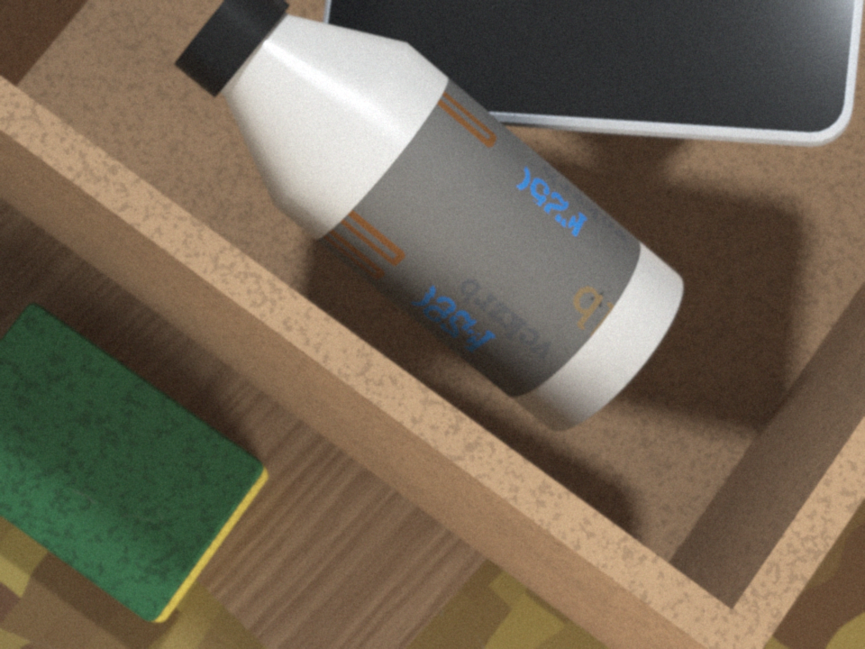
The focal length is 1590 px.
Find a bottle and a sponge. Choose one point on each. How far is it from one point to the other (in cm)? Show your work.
Bottle: pixel (439, 206), depth ≈ 38.5 cm
Sponge: pixel (113, 467), depth ≈ 51.1 cm
Offset across the image ≈ 12.8 cm
Depth offset = 51.1 − 38.5 = 12.6 cm
Total distance = √(offset across the image² + depth offset²) = √(12.8² + 12.6²) = 18.0 cm
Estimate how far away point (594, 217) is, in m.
0.403
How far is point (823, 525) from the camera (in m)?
0.369
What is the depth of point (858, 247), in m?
0.555
